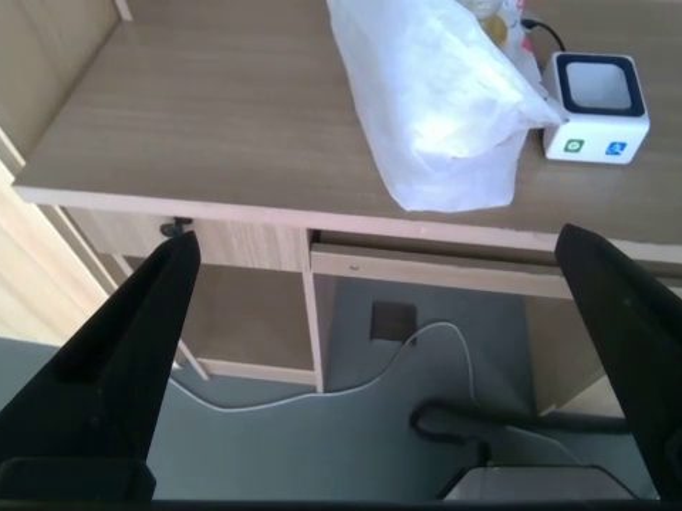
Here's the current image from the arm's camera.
### distance from camera to the spot at pixel [202, 349]? Tell me briefly.
Maybe 1.026 m.

### how far is it the spot at pixel [590, 436] to the spot at pixel [330, 371]
Answer in a sentence.
It comes to 0.600 m.

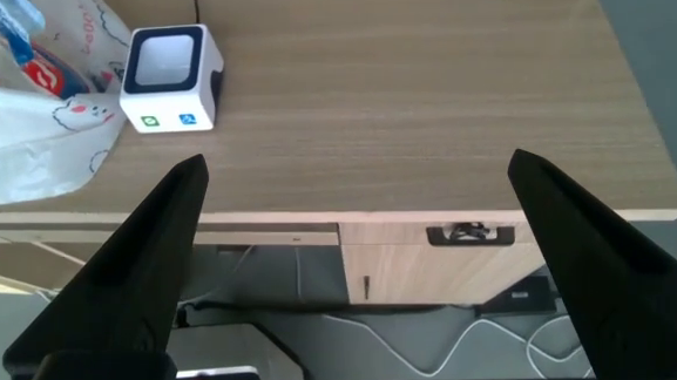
### distance from camera to the spot at pixel [313, 264]? Tell me briefly.
Maybe 1.090 m.

### how far is it the spot at pixel [648, 323] to the spot at pixel [277, 113]
Answer in a sentence.
It comes to 0.423 m.

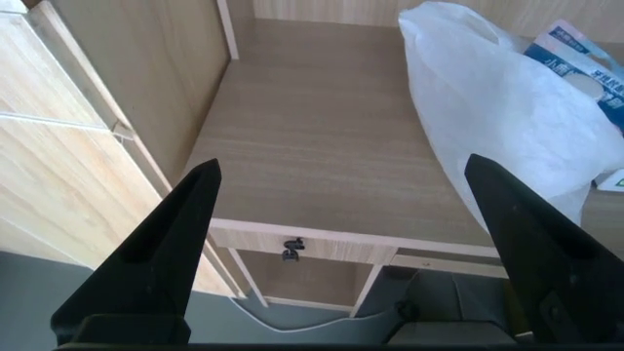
### distance from camera to the spot at pixel [40, 141]? Tell me briefly.
Maybe 0.402 m.

### how far is it the spot at pixel [40, 141] to the spot at pixel [396, 88]
Answer in a sentence.
It comes to 0.527 m.

